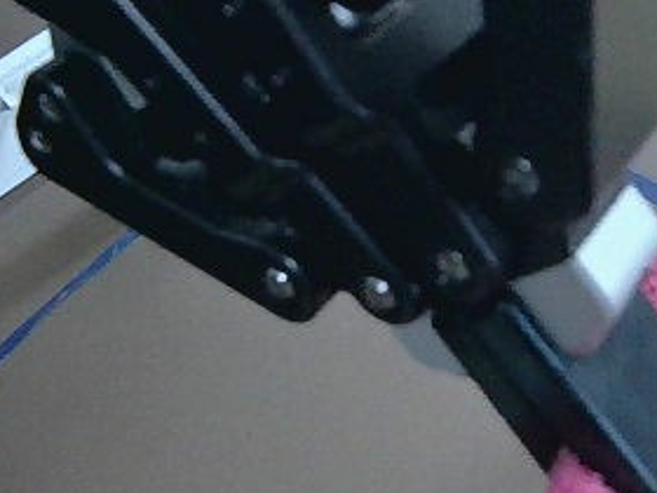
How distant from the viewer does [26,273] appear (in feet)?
1.96

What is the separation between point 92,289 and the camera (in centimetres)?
57.3

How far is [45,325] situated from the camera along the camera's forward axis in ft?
1.87

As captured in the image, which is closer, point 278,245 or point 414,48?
point 414,48

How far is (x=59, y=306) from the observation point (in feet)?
1.88

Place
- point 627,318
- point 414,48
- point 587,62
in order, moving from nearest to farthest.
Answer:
point 587,62
point 414,48
point 627,318

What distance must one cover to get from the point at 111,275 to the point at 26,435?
92mm

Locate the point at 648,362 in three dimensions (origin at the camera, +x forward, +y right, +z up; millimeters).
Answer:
(154, 46, -17)

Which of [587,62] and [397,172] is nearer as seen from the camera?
[587,62]

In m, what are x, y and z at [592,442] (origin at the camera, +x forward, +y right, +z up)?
(0.151, 0.037, -0.027)

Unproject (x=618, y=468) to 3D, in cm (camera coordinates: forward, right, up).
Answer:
(15.1, 4.0, -3.1)

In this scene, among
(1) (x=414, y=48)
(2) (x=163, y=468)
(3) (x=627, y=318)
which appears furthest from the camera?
(2) (x=163, y=468)

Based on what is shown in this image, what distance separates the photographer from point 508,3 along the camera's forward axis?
0.367ft

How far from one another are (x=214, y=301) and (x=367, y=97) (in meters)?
0.42

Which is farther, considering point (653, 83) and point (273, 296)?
point (273, 296)

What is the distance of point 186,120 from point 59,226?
47.7 cm

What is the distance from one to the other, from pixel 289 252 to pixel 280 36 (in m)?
0.04

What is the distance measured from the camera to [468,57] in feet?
0.44

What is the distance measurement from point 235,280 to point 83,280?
0.42 metres

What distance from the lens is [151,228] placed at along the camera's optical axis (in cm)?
17.4

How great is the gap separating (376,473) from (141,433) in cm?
11.8

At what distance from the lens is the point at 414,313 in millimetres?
155

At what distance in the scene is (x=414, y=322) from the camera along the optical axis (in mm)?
160
